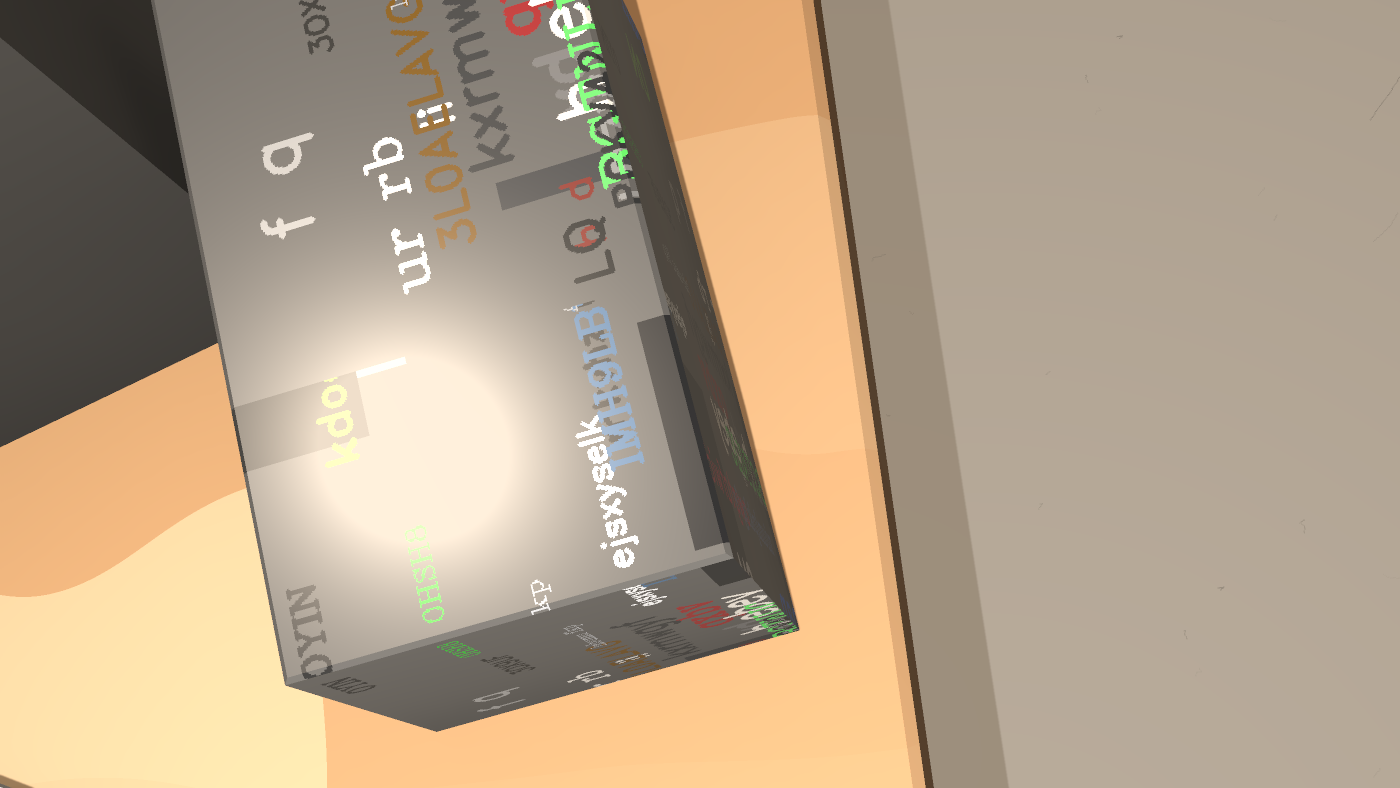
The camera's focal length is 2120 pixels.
Work out how far the point at x=1065, y=31 is from the camera's viewpoint.
Approx. 135.9 cm
Has the point at x=405, y=558 got more than 50 cm of space between it and the camera? Yes or no?
No
I want to know how far the box at x=466, y=350 is from the camera.
Approx. 29.9 cm
